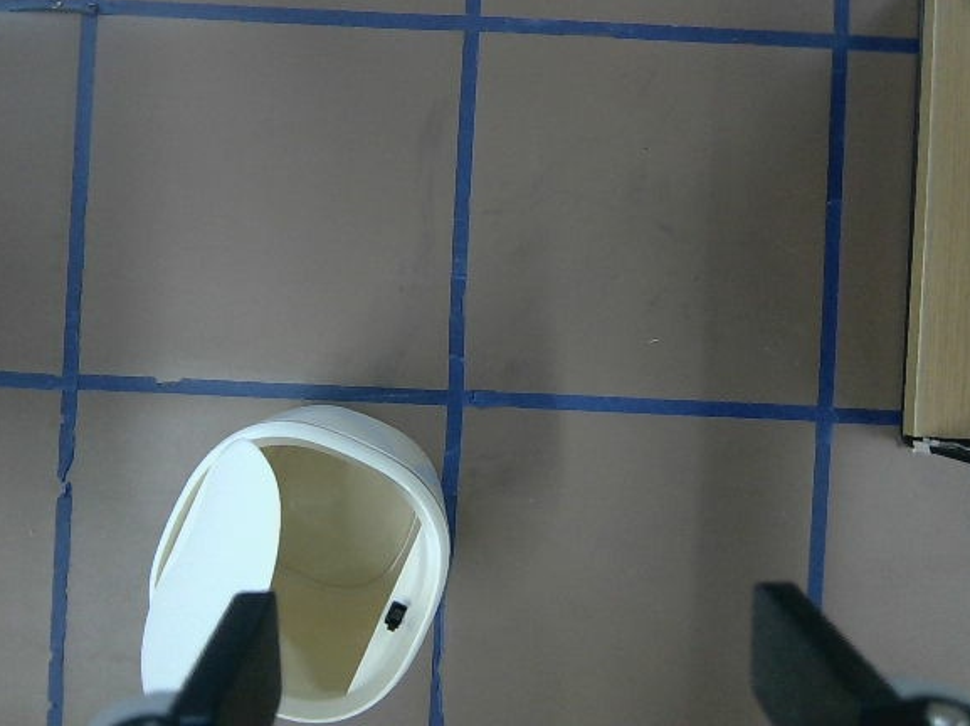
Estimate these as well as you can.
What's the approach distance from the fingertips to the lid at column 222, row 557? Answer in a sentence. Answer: The approach-axis offset between the TCP and the lid at column 222, row 557 is 191 millimetres.
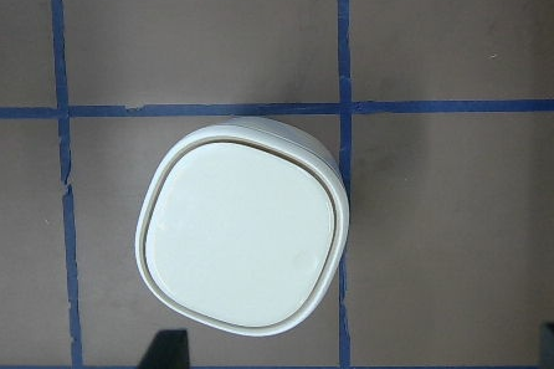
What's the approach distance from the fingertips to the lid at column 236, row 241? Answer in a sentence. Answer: The approach-axis offset between the TCP and the lid at column 236, row 241 is 205 millimetres.
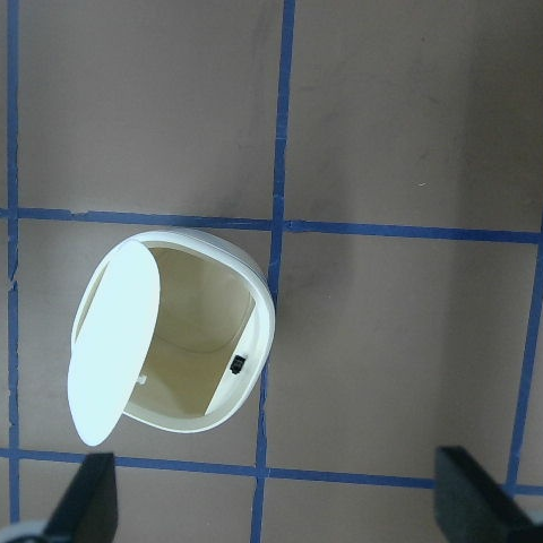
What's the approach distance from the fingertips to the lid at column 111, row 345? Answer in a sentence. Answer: The approach-axis offset between the TCP and the lid at column 111, row 345 is 161 millimetres.
